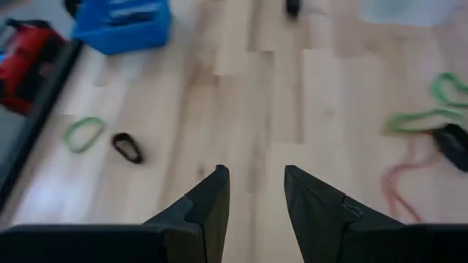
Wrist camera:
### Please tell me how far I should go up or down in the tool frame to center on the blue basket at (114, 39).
up: 6.9 cm

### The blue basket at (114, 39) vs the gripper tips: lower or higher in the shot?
higher

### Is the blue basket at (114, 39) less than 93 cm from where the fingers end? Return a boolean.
true

